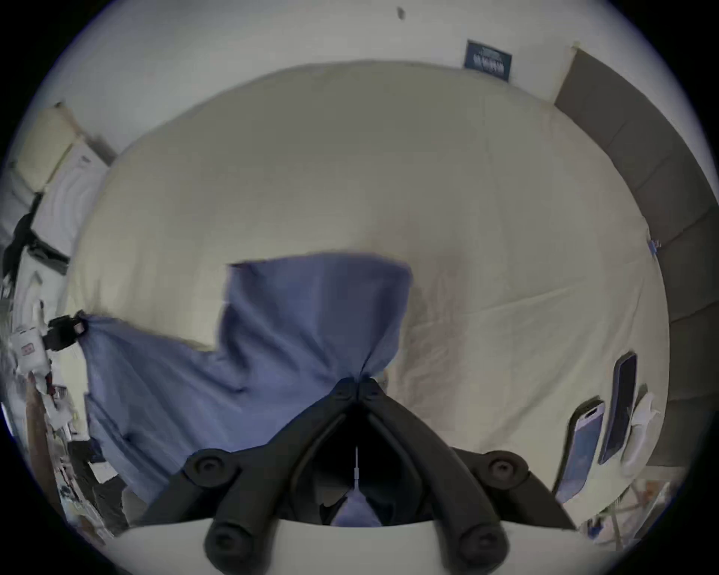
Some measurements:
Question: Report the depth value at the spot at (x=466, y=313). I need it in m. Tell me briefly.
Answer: 0.176 m, roughly.

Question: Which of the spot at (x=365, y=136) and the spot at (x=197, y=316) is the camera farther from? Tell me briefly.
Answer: the spot at (x=365, y=136)

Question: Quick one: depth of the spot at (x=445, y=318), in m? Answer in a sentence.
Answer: It's roughly 0.177 m from the lens.

